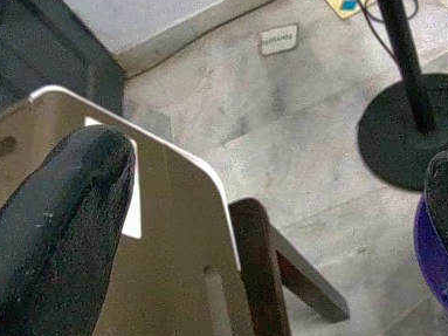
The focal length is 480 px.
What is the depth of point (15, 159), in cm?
34.3
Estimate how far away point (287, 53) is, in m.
1.30
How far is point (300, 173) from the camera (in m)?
1.07
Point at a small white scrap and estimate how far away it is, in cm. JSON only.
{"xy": [276, 40], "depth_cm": 134.4}
